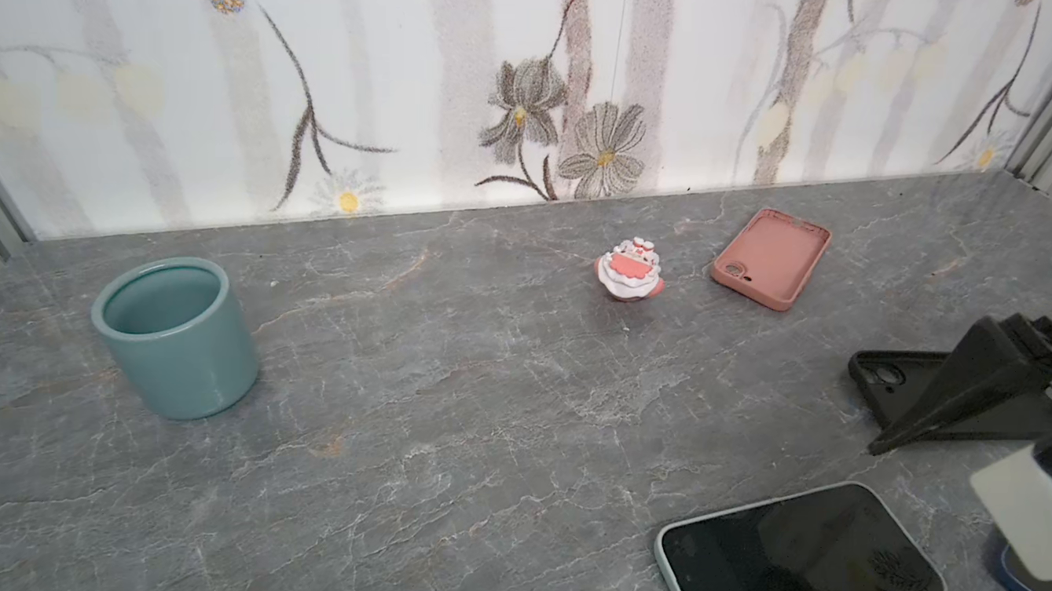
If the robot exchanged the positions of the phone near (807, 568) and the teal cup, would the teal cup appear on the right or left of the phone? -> right
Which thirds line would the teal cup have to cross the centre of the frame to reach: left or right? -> right
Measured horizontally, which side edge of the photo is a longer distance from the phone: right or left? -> left
